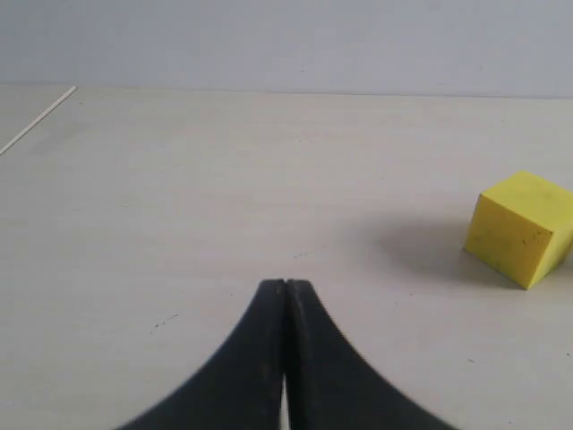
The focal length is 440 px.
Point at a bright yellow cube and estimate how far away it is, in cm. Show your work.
Position in the image: (521, 228)
Opposite edges: (495, 270), (551, 183)
Apparent size = √((551 - 495)² + (270 - 183)²) = 103 px
Real size ≈ 8.4 cm
Depth = focal length × real size / apparent size = 440 × 8.4 / 103 = 35.9 cm
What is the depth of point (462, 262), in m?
0.38
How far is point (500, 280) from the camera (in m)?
0.36
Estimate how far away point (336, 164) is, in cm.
50.3
